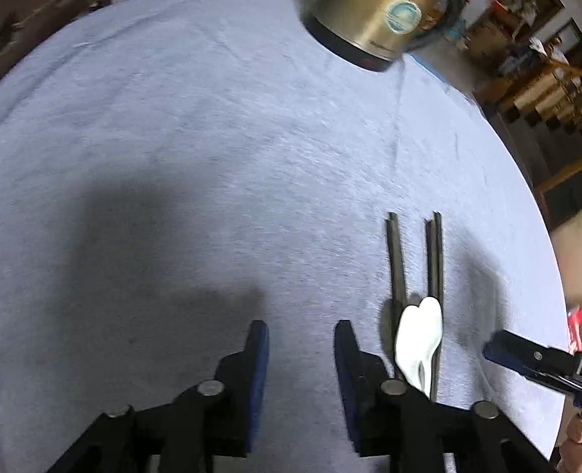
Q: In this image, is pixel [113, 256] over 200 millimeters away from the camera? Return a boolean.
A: false
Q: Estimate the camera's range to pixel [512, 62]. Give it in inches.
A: About 88.2 inches from the camera.
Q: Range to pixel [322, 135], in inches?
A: It's 9.6 inches away.
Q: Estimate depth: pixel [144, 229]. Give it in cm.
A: 15.6 centimeters.
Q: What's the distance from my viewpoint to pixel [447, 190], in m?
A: Approximately 0.298 meters.
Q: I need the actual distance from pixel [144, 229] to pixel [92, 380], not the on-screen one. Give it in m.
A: Estimated: 0.085 meters.
